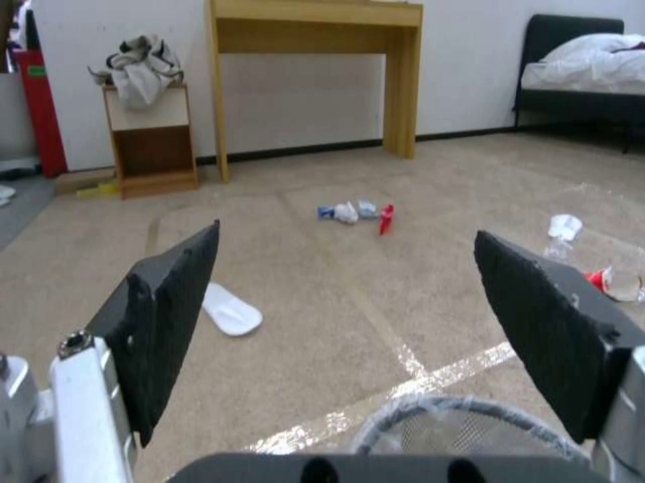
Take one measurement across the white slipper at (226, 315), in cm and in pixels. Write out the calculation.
True size ~ 10.0 cm
Endpoints: (218, 327), (238, 298)
Size in the image = sqrt((238 - 218)**2 + (327 - 298)**2) = 35 px
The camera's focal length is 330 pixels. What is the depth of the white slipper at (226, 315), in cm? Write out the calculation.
Depth = focal length * true size / size in the image = 330 * 10.0 / 35 = 94.3 cm
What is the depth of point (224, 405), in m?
0.66
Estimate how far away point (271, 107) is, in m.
2.40
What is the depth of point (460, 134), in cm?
305.0
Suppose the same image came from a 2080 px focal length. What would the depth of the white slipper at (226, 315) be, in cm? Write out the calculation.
Depth = focal length * true size / size in the image = 2080 * 10.0 / 35 = 594.3 cm
